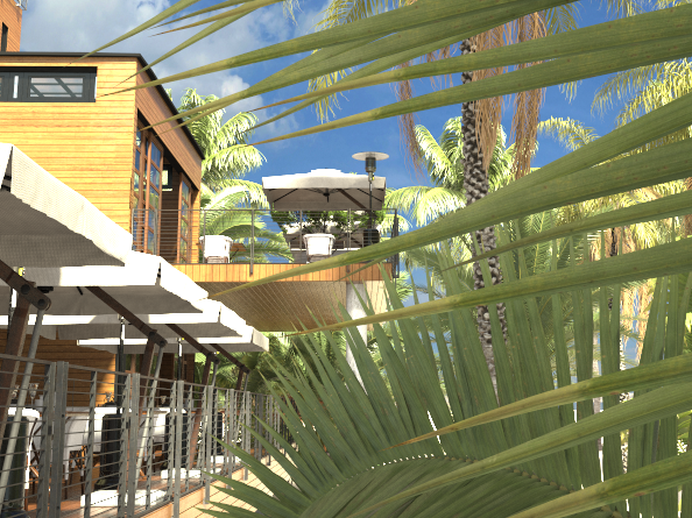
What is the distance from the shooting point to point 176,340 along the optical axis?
1400cm

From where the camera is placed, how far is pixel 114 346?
16.8 metres

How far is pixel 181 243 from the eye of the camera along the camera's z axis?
24.4 metres

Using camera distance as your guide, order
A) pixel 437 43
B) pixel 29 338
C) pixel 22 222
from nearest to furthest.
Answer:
pixel 437 43, pixel 22 222, pixel 29 338

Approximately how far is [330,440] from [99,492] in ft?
25.3

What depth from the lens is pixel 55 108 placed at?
1885 cm

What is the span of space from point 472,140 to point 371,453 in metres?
14.3

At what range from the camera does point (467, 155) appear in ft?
50.9

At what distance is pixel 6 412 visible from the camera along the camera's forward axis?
5.61m

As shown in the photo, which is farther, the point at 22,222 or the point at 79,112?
the point at 79,112

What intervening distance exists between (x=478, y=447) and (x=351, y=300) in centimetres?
1780

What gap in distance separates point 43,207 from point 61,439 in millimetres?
1237

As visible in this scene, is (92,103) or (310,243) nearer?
(92,103)

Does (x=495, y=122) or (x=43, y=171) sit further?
(x=495, y=122)

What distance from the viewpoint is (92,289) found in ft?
29.8

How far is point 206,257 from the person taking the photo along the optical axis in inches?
811

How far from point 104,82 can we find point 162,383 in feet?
30.1

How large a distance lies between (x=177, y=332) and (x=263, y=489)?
5327 mm

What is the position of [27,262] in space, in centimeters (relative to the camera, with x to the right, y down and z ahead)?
(-206, 2, 694)

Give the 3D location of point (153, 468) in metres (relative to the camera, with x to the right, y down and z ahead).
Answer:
(-2.55, 2.79, 14.29)

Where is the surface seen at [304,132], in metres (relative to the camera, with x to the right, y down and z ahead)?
(-0.01, -0.03, 0.25)

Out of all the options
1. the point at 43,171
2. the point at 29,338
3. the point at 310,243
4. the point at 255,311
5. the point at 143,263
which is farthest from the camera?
the point at 255,311

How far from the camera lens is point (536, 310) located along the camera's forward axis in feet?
3.59
